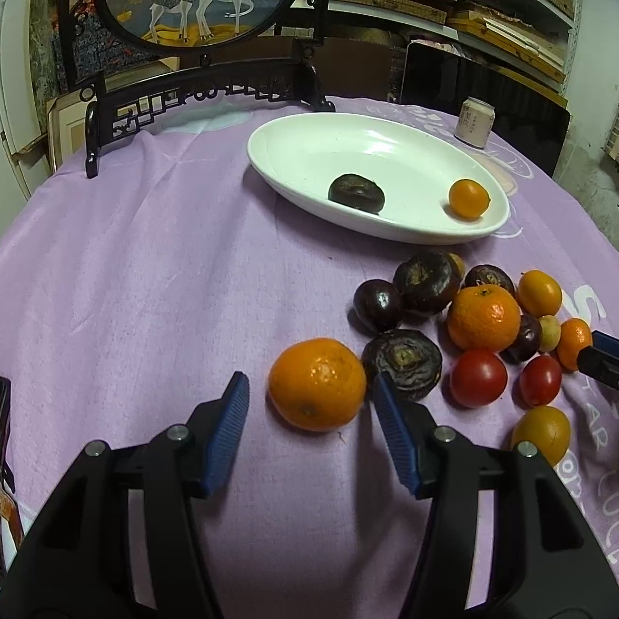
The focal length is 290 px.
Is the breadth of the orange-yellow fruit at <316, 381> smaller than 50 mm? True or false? True.
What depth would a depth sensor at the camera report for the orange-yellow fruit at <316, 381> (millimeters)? 105 mm.
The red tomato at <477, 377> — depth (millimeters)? 120 mm.
